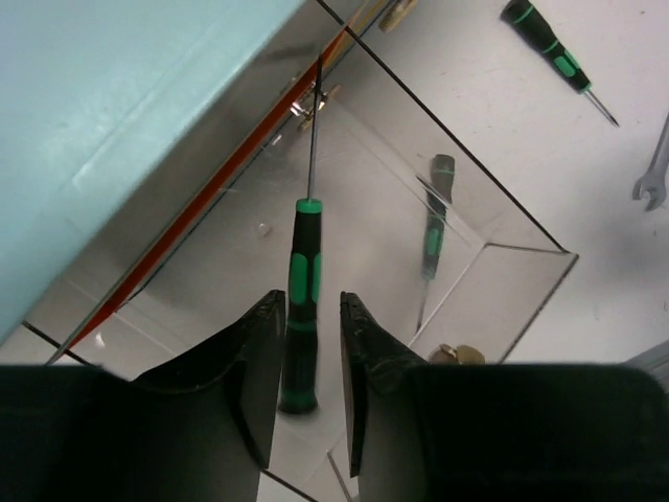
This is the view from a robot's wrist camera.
- Identify the one closer to the camera: pixel (557, 259) or pixel (162, 321). Reply in plain English.
- Out of pixel (557, 259) and pixel (162, 321), closest to the camera is pixel (557, 259).
- Are the camera and pixel (198, 281) separated by more than 5 in?
- Yes
- Tell me if pixel (251, 192) is beyond 30 in from the camera.
- No
